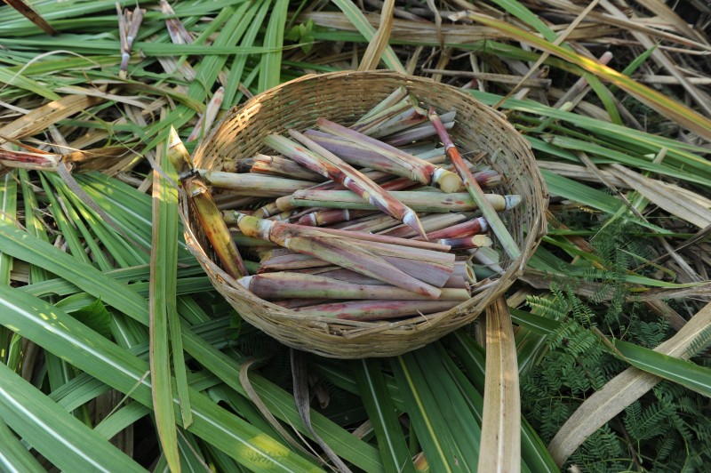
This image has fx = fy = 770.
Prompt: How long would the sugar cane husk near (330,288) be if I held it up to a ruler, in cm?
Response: 27 cm

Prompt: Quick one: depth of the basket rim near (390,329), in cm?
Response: 82 cm

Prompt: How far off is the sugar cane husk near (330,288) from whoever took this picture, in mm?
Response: 901 mm

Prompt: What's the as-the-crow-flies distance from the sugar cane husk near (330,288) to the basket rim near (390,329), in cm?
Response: 11 cm

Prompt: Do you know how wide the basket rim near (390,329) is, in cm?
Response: 40 cm

